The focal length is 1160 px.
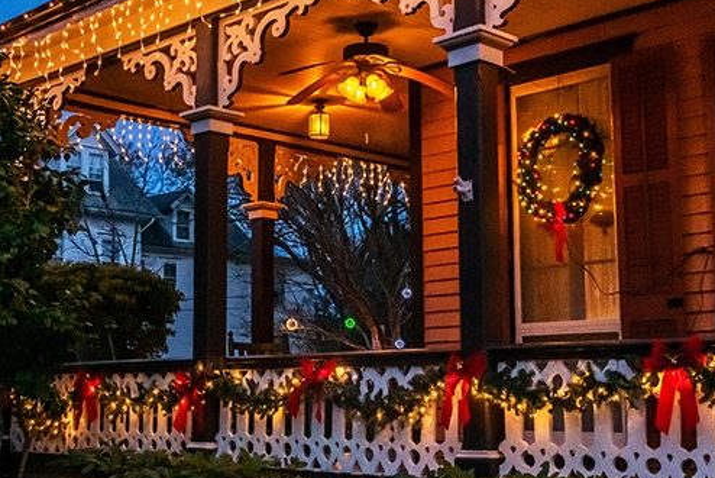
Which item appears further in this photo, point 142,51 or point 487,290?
point 142,51

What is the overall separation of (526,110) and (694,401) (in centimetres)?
478

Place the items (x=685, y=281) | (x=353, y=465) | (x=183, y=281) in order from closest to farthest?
(x=353, y=465) < (x=685, y=281) < (x=183, y=281)

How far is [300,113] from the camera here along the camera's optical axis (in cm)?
1237

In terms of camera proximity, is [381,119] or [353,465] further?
[381,119]

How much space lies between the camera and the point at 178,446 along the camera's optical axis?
28.4 ft

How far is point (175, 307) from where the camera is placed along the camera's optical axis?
1378cm

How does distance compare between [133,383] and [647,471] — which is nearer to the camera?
[647,471]

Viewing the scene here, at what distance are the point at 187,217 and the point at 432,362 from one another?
106ft

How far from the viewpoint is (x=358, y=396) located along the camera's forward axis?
748 centimetres

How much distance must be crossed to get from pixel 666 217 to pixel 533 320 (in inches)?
60.1

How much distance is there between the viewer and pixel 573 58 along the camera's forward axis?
32.3ft

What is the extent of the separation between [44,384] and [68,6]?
358 centimetres

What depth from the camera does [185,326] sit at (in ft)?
130

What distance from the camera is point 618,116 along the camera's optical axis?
9.40 m

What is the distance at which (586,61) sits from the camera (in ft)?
32.1

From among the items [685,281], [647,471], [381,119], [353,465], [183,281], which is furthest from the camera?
[183,281]

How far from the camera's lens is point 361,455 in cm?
751

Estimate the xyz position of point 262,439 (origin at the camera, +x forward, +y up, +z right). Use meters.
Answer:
(8.08, -1.41, -0.67)

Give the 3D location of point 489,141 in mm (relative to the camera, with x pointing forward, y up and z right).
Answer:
(7152, 589, 792)

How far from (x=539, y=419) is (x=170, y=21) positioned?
4.69m

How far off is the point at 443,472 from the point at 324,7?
171 inches

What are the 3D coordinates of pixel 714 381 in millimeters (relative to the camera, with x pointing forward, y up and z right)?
(5894, -710, 1755)
